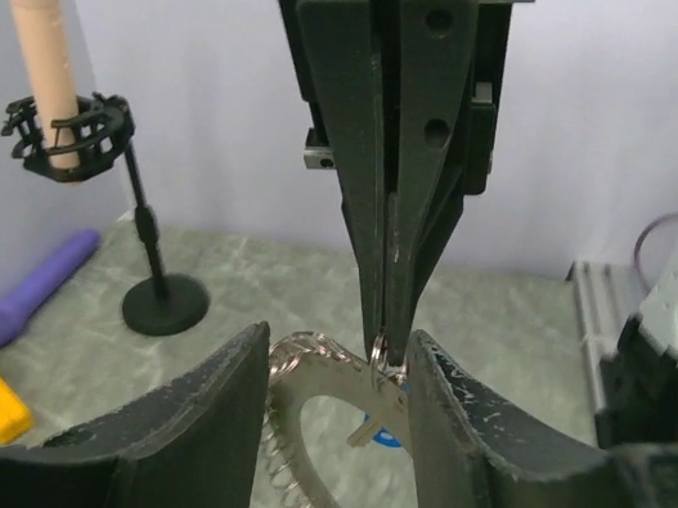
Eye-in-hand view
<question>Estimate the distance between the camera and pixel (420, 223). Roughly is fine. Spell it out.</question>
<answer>eighteen centimetres</answer>
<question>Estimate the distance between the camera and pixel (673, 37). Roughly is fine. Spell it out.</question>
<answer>sixty-one centimetres</answer>
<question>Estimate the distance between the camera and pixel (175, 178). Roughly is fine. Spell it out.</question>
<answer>eighty-eight centimetres</answer>
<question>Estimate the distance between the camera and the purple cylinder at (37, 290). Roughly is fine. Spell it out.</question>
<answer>seventy-two centimetres</answer>
